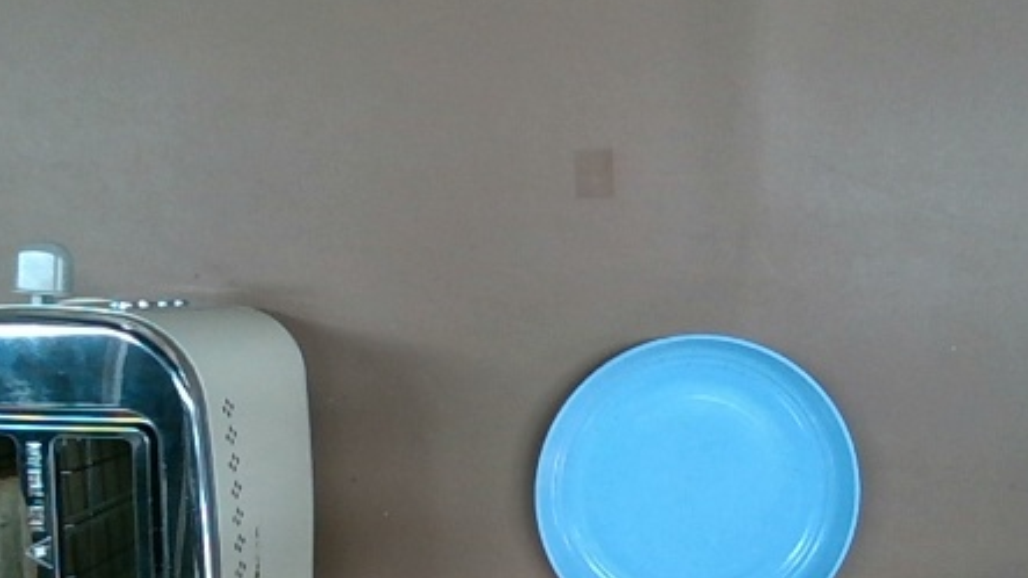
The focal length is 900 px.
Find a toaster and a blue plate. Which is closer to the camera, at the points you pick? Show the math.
Toaster: pixel (145, 418), depth ≈ 39.0 cm
Blue plate: pixel (697, 486), depth ≈ 56.4 cm
Compare the depths: 39.0 < 56.4
Closer: toaster
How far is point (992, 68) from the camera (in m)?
0.535
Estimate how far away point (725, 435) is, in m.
0.558
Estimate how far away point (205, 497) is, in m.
0.399
